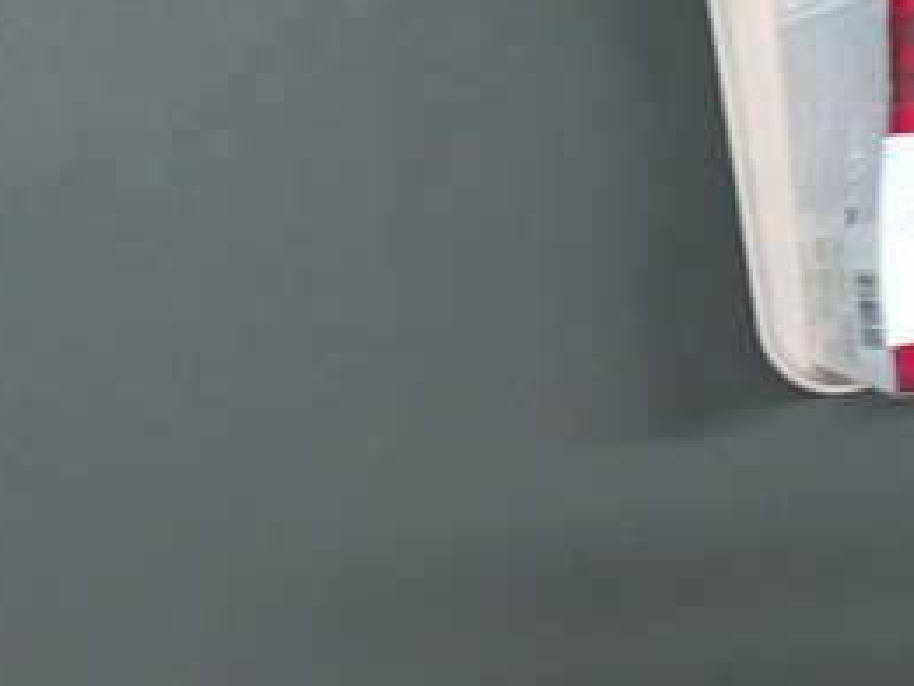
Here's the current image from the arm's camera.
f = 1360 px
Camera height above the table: 58cm.
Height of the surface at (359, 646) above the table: 0cm.
